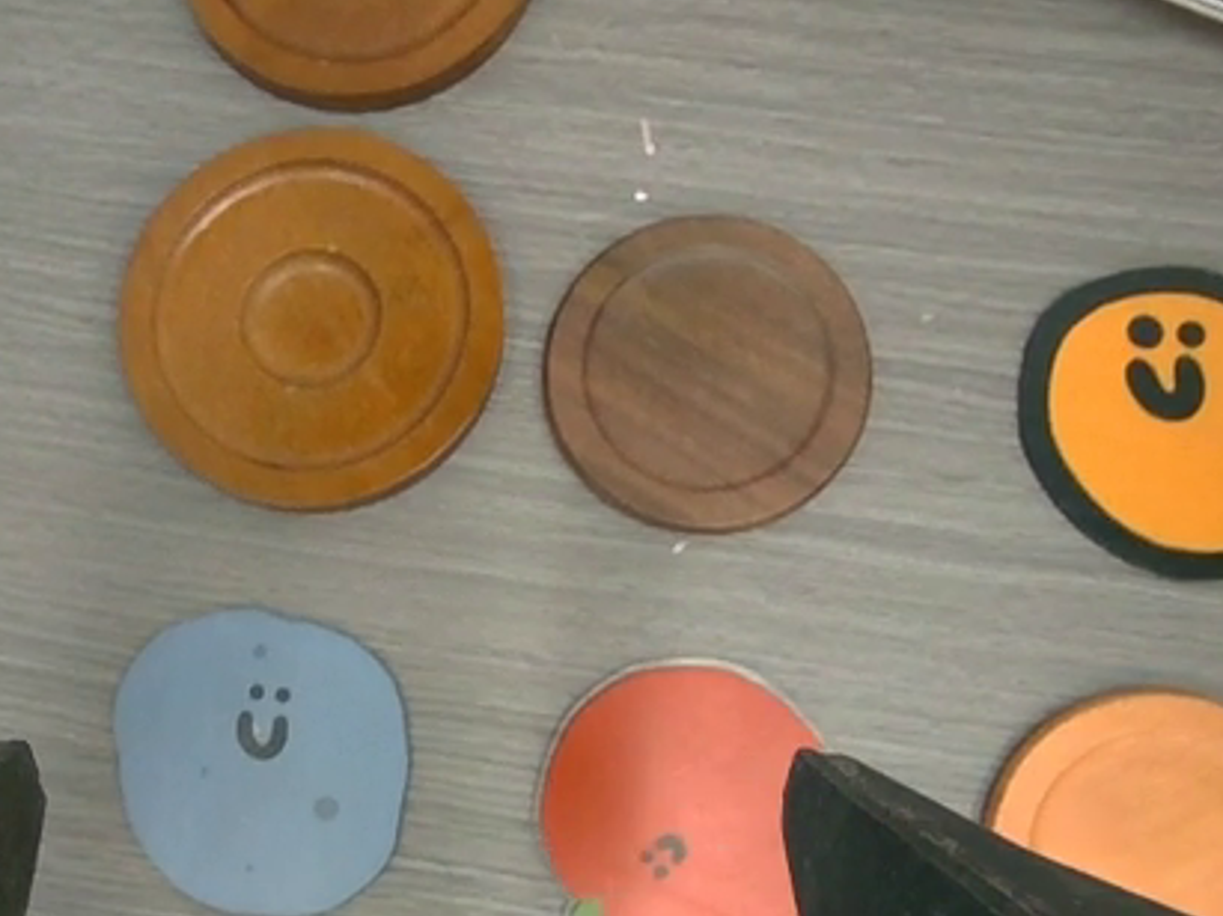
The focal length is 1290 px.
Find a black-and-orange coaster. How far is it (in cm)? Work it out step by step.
Position in the image: (1179, 411)
Edge pixels: (1182, 269), (1182, 578)
Size in pixels = 578 - 269 = 309 px
True size: about 8.6 cm
Distance = focal length * true size / size in pixels = 1290 * 8.6 / 309 = 35.9 cm
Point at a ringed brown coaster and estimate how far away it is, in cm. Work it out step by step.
Position in the image: (706, 343)
Edge pixels: (546, 374), (870, 374)
Size in pixels = 870 - 546 = 324 px
True size: about 8.9 cm
Distance = focal length * true size / size in pixels = 1290 * 8.9 / 324 = 35.4 cm
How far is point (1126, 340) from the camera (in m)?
0.350
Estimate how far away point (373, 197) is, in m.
0.362
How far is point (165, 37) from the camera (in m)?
0.382
